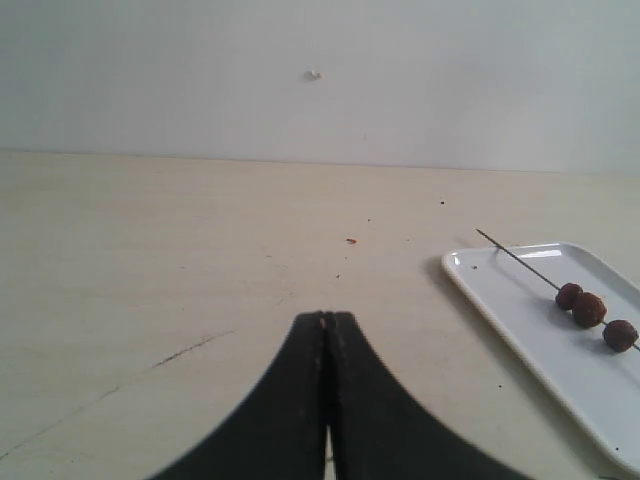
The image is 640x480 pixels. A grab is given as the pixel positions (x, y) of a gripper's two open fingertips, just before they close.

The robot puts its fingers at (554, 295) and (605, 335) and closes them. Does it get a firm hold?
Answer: No

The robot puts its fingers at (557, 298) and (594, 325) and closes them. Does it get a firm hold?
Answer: No

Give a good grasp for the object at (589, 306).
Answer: [[542, 303], [610, 319]]

